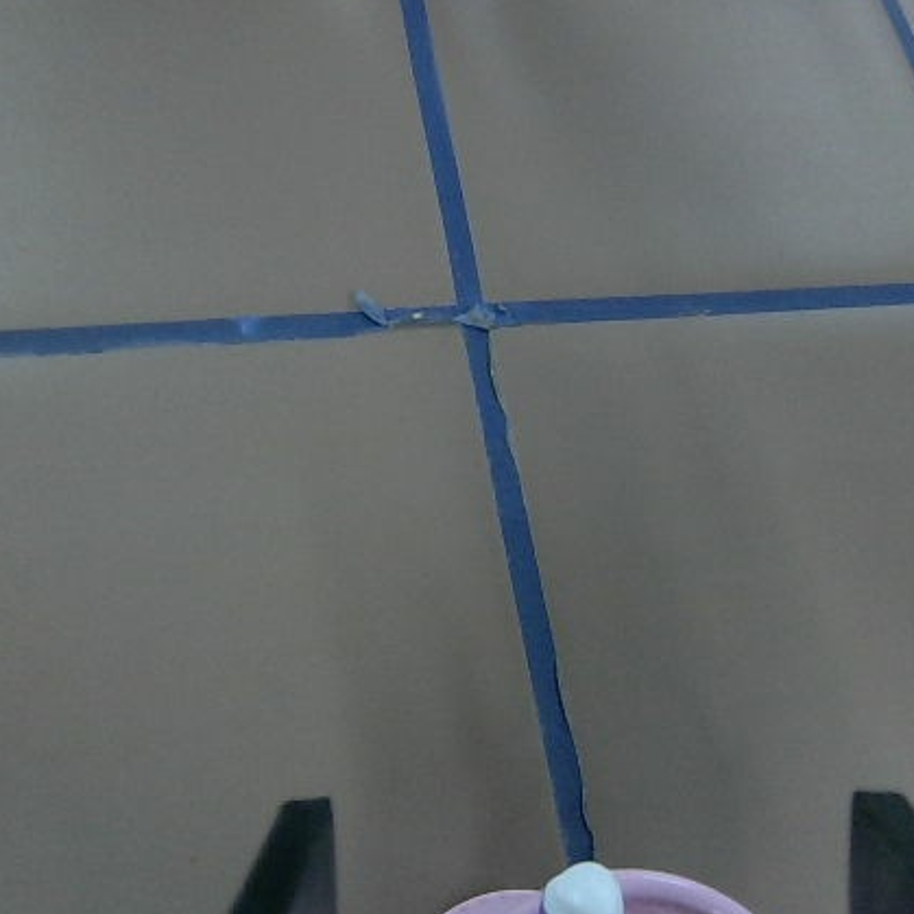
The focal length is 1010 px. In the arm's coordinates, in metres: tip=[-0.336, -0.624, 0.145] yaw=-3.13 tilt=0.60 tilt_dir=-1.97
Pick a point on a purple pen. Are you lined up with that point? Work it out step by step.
Purple pen: pixel (583, 906)
Spot straight below the gripper: (425, 878)
Offset right in the picture ≈ 0.011 m
Offset up in the picture ≈ -0.010 m
Picture right, in the arm's axes = (cos(yaw), sin(yaw)) = (cos(-3.13), sin(-3.13)) = (-1.000, -0.012)
Picture up, in the arm's axes = (-sin(yaw), cos(yaw)) = (0.012, -1.000)
Move = offset right × picture right + offset up × picture up = 0.011 × (-1.000, -0.012) + (-0.010) × (0.012, -1.000) = (-0.011, 0.010) m
Goal = tip + move = (-0.336, -0.624) + (-0.011, 0.010) = (-0.347, -0.614) m
Length of the move = √((-0.011)² + 0.010²) = 0.015 m
Lined up (within 0.02 m)? 0.015 < 0.02, so yes
